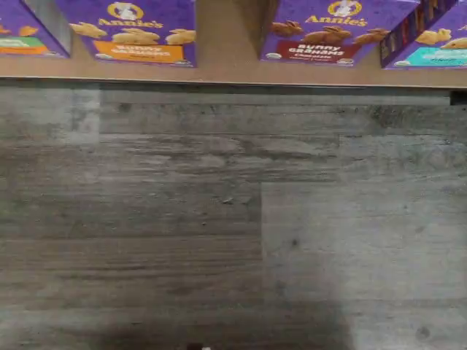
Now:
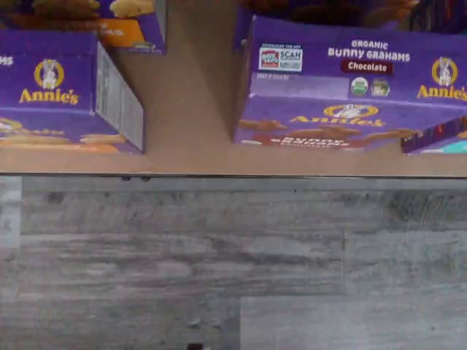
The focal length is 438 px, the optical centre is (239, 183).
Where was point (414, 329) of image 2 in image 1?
[391, 207]
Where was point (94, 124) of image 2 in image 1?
[187, 14]
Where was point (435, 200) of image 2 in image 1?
[407, 112]
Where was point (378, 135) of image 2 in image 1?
[362, 38]
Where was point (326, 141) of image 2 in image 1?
[327, 49]
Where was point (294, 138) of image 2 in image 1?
[305, 46]
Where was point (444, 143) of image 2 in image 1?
[408, 51]
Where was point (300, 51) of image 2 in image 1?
out of view
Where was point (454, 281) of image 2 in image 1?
[421, 173]
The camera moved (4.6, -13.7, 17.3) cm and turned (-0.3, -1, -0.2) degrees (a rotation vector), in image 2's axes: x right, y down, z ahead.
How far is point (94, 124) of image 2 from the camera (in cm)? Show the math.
In image 1: (187, 14)
Lens distortion: small
Without the rotation = (187, 14) rotated by (0.3, 1, 0.2) degrees = (195, 12)
Parallax in y = 12 − 124 = -112 px
Pixels from centre = 12 − 183 = -171 px
Depth = (focal length × move down − pixels from centre × move ahead) / parallax = (438 × (-13.7) − (-171) × 17.3) / (-112) = (-6000.6 − (-2958.3)) / (-112) = -3042.3 / (-112) = 27.2 cm
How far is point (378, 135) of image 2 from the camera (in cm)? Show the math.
In image 1: (362, 38)
Lens distortion: small
Without the rotation = (362, 38) rotated by (0.3, 1, 0.2) degrees = (371, 35)
Parallax in y = 35 − 135 = -100 px
Pixels from centre = 35 − 183 = -148 px
Depth = (focal length × move down − pixels from centre × move ahead) / parallax = (438 × (-13.7) − (-148) × 17.3) / (-100) = (-6000.6 − (-2560.4)) / (-100) = -3440.2 / (-100) = 34.4 cm
